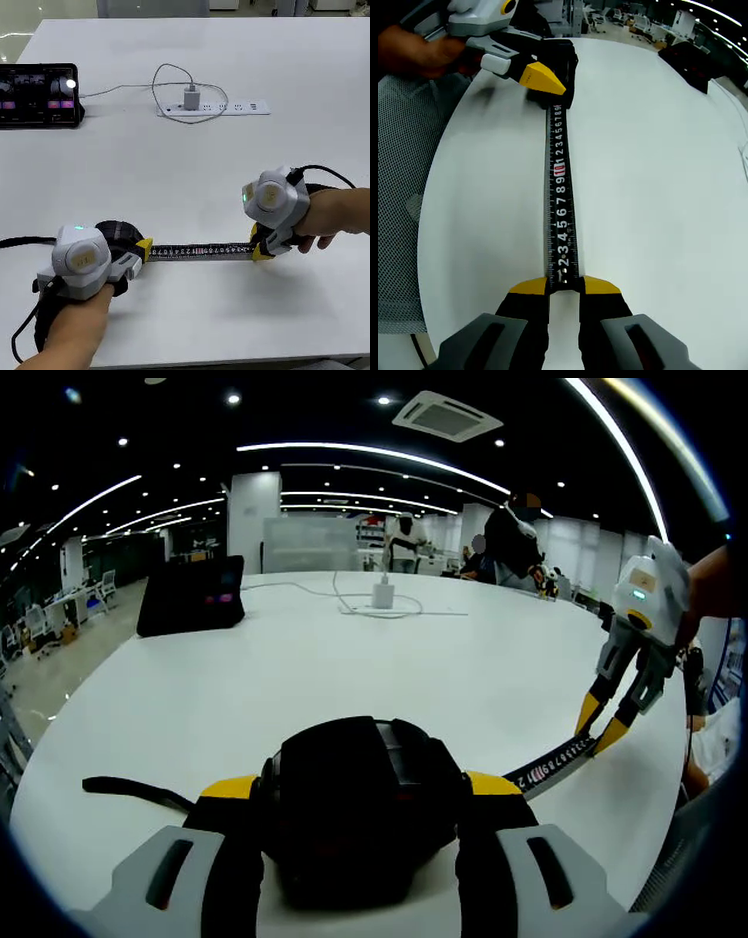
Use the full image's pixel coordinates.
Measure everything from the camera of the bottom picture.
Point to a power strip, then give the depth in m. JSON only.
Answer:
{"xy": [410, 612], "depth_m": 0.548}

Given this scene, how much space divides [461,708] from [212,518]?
5.901 meters

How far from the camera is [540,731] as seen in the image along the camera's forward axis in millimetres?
212

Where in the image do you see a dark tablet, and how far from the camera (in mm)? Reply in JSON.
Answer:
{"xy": [190, 594], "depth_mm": 357}

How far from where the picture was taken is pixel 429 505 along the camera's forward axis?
5307 millimetres

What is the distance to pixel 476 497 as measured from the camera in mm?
4682

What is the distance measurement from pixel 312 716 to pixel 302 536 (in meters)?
1.102

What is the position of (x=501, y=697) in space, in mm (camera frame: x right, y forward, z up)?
(151, 264, -47)

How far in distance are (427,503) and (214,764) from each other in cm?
669.2

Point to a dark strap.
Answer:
(133, 792)

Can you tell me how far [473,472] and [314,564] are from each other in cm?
437.9

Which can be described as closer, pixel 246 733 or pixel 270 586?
pixel 246 733

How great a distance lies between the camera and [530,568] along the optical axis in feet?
3.891

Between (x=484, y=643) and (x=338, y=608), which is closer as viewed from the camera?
(x=484, y=643)

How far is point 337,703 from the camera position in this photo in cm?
23.8

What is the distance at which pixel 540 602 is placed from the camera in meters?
1.082

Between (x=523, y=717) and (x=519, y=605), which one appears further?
(x=519, y=605)

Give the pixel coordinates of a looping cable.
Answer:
(304, 589)

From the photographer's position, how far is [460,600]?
28.96 inches

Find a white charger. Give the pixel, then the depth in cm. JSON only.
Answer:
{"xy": [384, 597], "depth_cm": 51.0}

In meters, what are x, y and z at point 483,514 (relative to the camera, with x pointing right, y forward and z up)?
(2.769, 5.043, 3.591)

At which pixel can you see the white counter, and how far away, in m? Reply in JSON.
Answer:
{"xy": [292, 671], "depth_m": 0.283}

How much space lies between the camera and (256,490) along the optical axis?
146.57 inches
